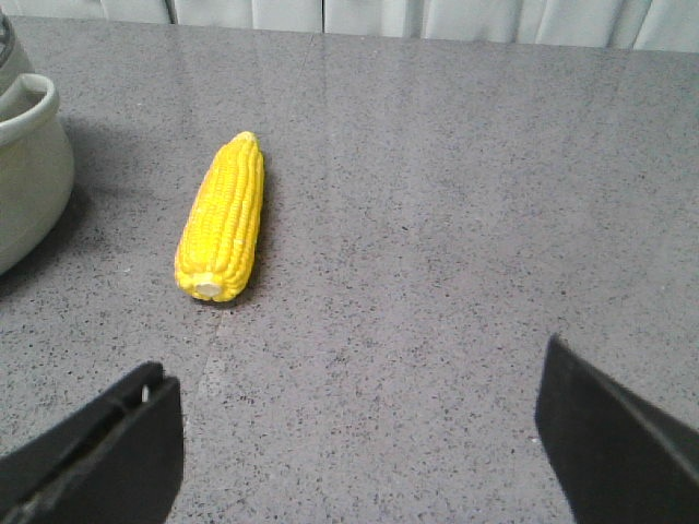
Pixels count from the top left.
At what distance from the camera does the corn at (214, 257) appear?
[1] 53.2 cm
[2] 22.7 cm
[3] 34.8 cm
3
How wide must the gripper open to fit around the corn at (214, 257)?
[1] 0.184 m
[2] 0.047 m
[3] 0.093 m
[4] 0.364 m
2
